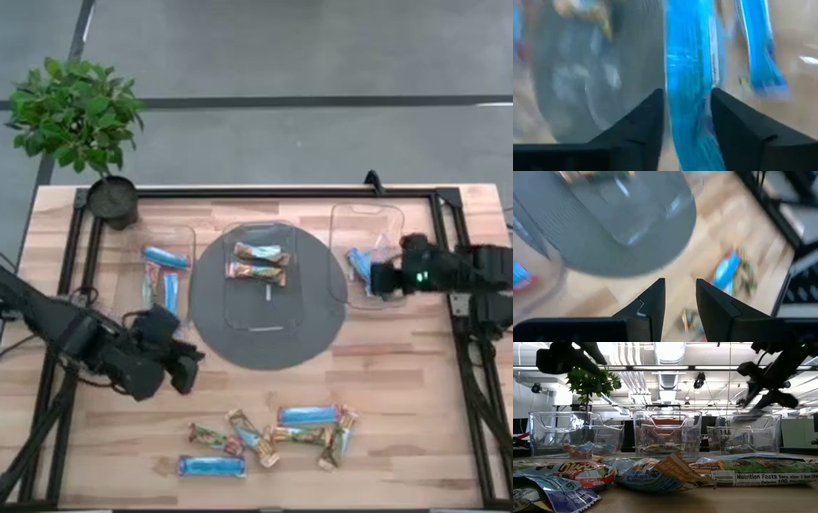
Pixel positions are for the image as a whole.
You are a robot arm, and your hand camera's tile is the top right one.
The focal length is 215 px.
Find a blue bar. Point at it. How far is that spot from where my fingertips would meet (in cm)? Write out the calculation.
Where the fingertips would meet: pixel (692, 101), depth ~ 10.9 cm
Blue bar: pixel (758, 38), depth ~ 19.0 cm
Forward = object depth - fingertip depth = 19.0 - 10.9 = 8.1 cm
Right of the fingertips ~ 6.7 cm
Down from the fingertips ~ -4.3 cm
Distance = sqrt(forward**2 + right**2 + down**2) = sqrt(8.1**2 + 6.7**2 + (-4.3)**2) = 11.4 cm
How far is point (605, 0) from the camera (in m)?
0.34
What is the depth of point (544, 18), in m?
0.43
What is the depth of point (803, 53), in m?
0.20
